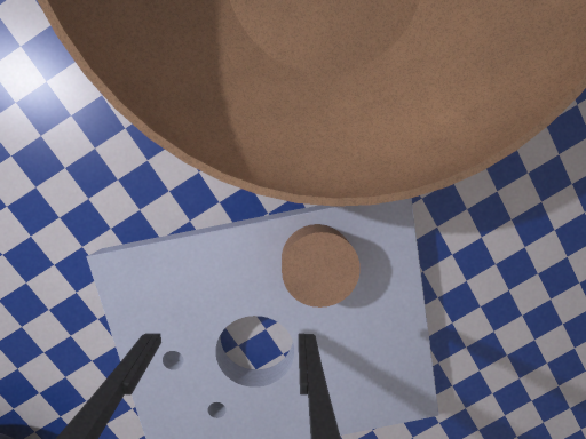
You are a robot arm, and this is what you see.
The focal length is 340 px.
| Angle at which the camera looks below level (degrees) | 79 |
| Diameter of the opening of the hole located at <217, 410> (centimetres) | 1.1 |
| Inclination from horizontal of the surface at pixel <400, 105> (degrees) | 31 |
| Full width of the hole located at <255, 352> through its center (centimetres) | 4.4 |
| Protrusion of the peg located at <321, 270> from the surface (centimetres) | 1.9 |
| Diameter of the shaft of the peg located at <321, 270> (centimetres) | 3.8 |
